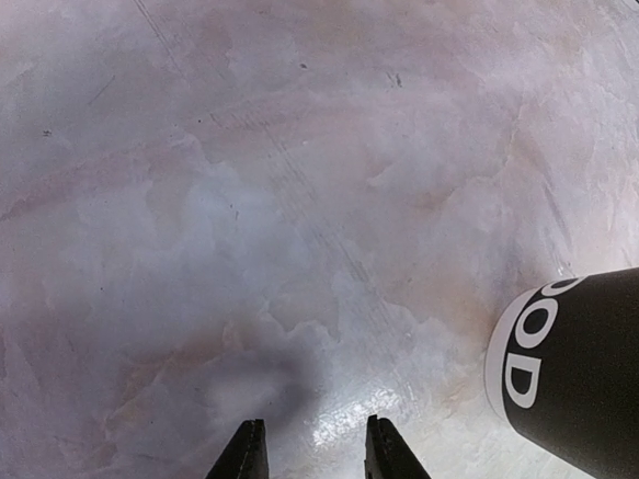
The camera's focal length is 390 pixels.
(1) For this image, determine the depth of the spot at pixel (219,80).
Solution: approximately 4.6 in
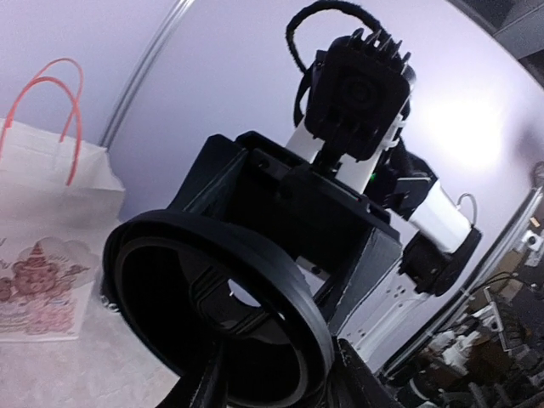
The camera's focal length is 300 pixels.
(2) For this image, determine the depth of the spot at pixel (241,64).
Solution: approximately 26.0 in
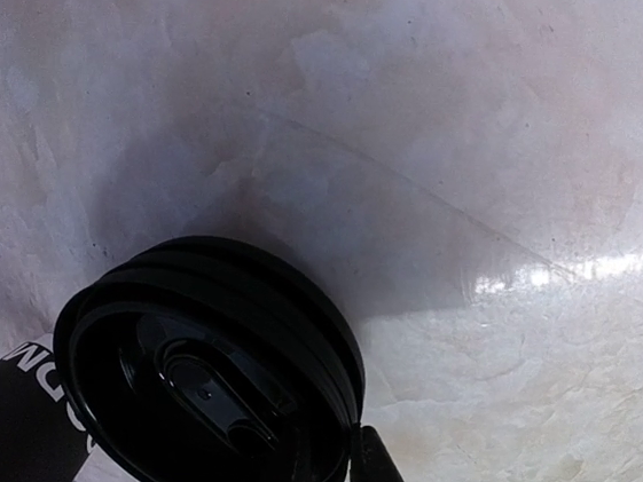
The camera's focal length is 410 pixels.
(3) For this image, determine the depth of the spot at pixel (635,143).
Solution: approximately 3.1 in
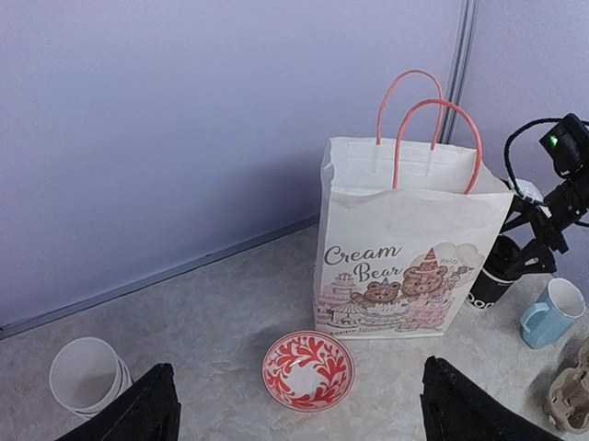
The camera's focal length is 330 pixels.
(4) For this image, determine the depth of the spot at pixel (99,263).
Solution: approximately 19.5 in
